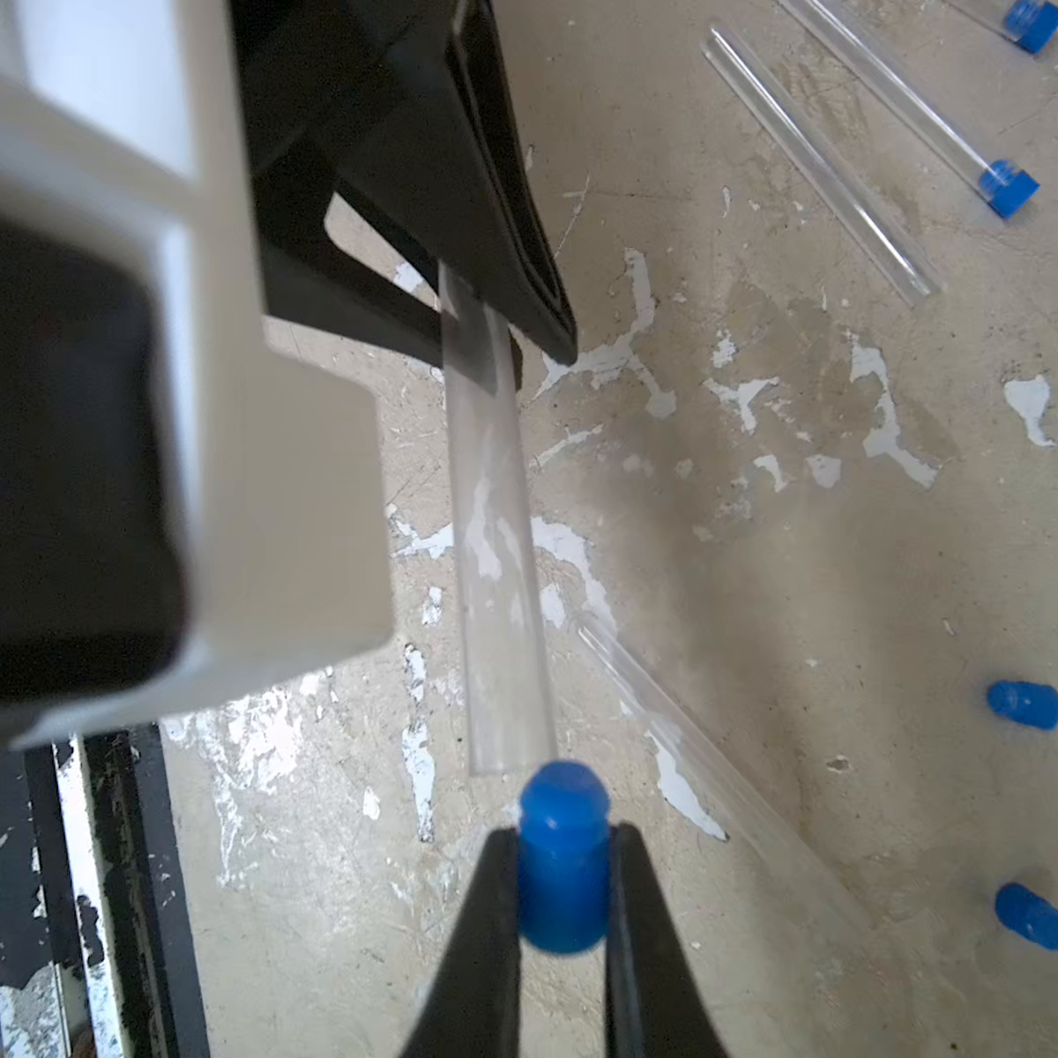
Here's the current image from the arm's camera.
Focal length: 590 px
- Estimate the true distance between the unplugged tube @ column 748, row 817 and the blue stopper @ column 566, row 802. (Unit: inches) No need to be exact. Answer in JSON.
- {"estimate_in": 7}
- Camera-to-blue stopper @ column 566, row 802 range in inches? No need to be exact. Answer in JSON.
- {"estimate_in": 3}
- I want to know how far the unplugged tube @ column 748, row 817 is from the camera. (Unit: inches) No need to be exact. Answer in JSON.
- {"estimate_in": 9}
